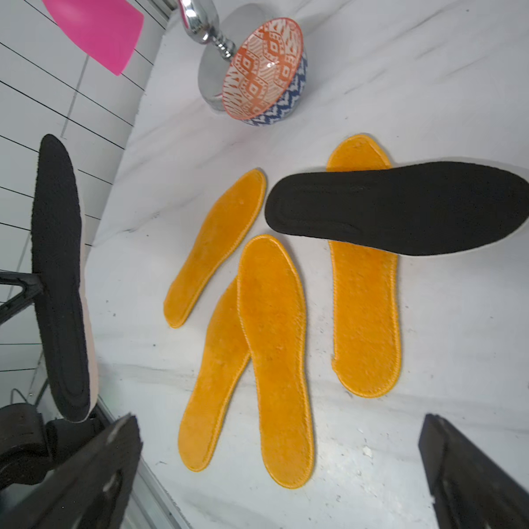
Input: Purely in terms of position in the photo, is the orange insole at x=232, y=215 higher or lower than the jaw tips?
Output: higher
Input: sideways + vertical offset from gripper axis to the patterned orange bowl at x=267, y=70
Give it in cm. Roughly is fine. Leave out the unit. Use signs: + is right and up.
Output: [-2, 13]
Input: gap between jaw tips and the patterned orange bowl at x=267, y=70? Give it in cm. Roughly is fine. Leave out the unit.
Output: 41
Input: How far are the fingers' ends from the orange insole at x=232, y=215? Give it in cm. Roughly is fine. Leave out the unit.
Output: 33
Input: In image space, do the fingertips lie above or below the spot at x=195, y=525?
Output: above
